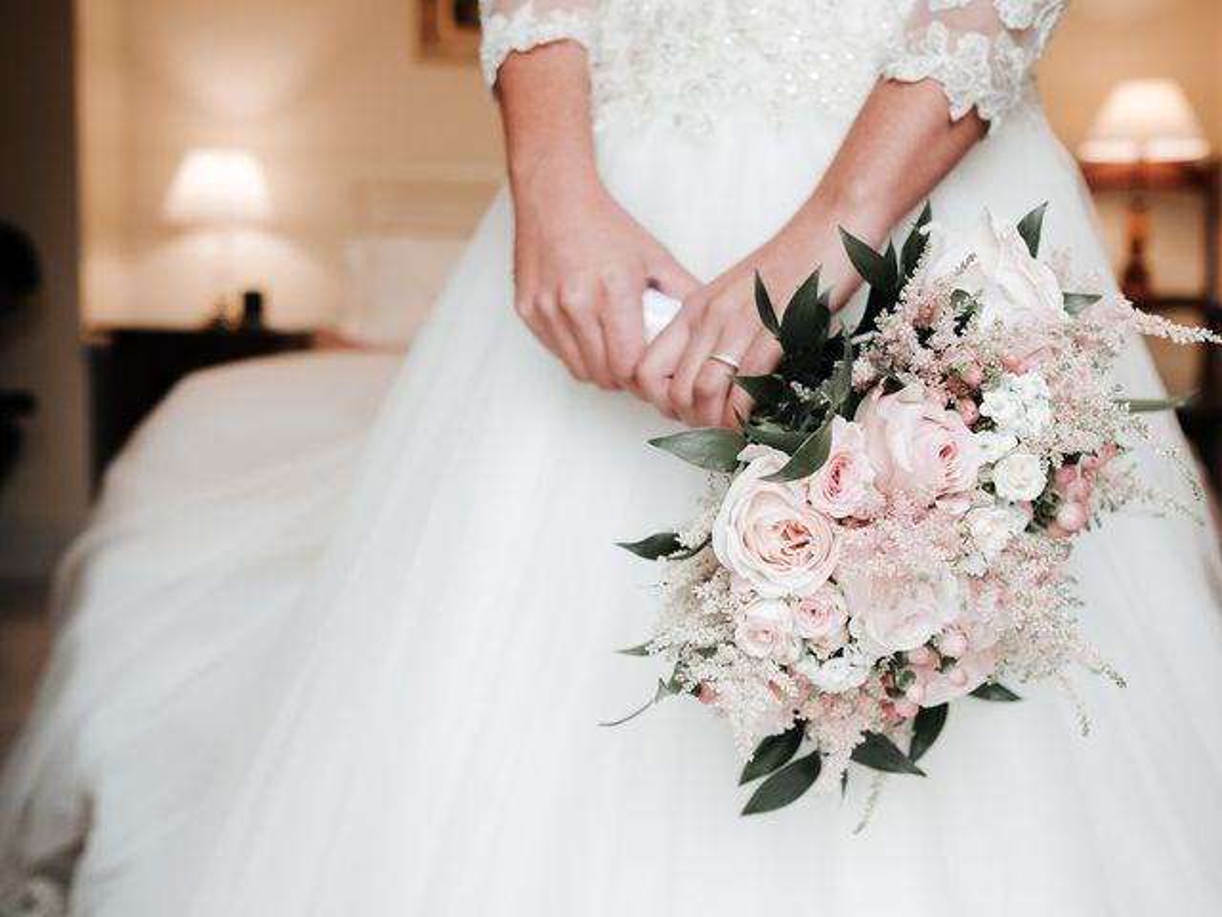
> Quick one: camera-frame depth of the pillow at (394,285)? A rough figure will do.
approximately 5.0 metres
